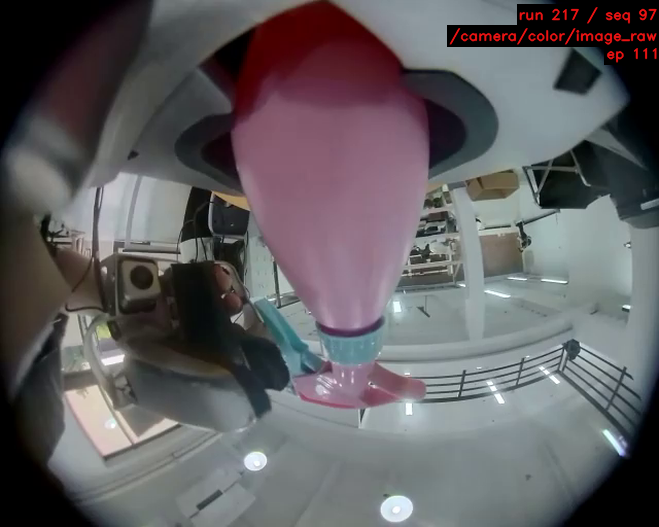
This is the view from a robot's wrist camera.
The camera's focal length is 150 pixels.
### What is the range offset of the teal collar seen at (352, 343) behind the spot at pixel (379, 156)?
0.025m

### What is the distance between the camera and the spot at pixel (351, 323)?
0.065m

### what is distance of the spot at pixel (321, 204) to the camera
0.046m

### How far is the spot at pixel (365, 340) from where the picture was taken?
0.066m

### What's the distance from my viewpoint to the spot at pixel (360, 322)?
0.065m

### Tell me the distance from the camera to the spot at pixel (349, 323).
0.065m

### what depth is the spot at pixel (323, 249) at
0.052m

